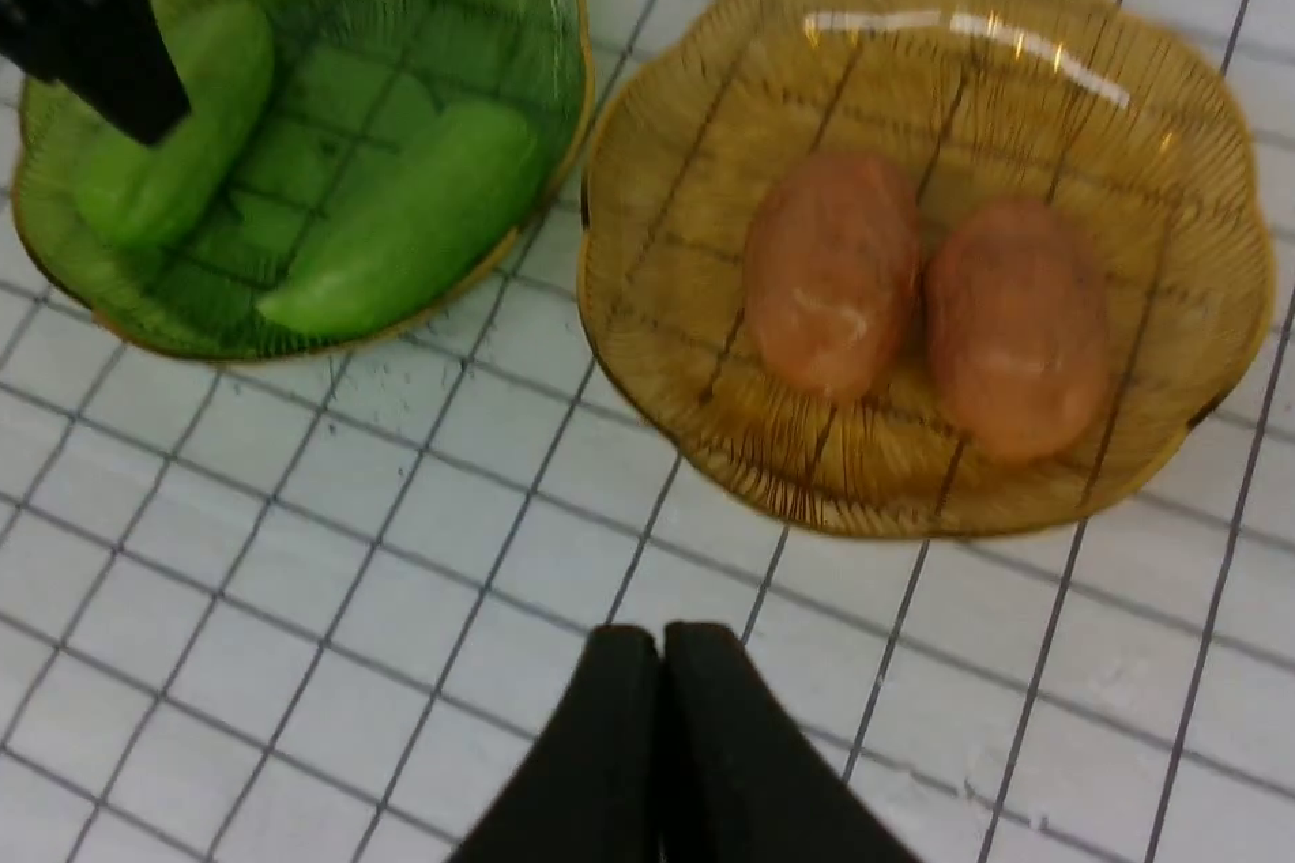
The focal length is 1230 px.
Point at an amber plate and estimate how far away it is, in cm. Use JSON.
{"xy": [947, 55], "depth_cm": 51.6}
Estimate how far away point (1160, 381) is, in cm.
45.5
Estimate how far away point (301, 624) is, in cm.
47.8
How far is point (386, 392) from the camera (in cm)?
51.4
